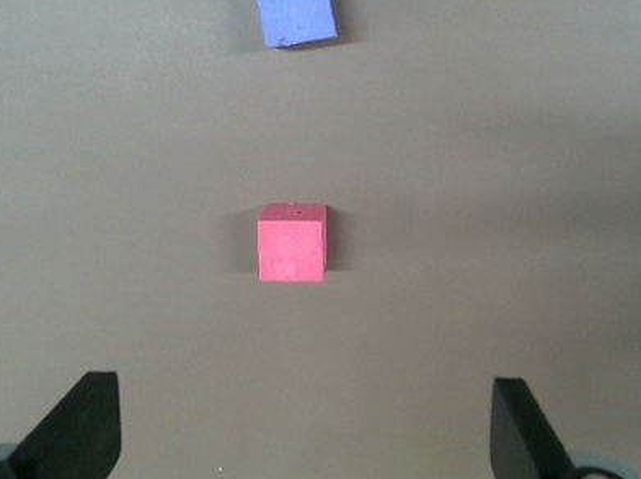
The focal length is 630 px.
(1) The purple block near column 297, row 7 stays where it is. Does the red block near column 292, row 245 need to move up or down in the image to get there? Format: JSON
Solution: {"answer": "up"}
(2) Would a finger opening of 110 mm be too small for the red block near column 292, row 245? Format: JSON
Solution: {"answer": false}
